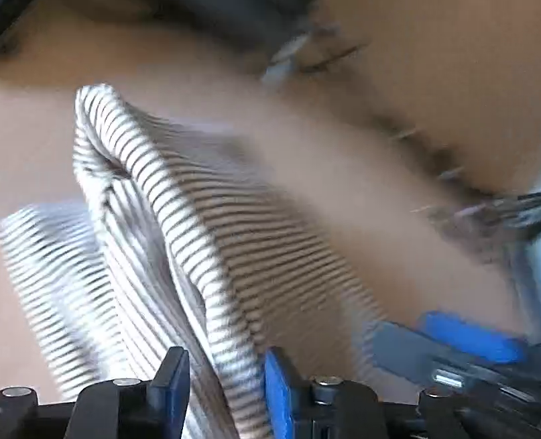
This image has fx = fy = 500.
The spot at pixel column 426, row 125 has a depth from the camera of 0.531 m.
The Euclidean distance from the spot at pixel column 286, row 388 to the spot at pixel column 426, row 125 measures 0.478 m.
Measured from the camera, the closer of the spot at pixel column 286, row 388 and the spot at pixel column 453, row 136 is the spot at pixel column 286, row 388.
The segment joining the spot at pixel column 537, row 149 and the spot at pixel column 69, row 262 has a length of 0.527 m.
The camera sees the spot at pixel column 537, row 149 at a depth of 0.525 m.
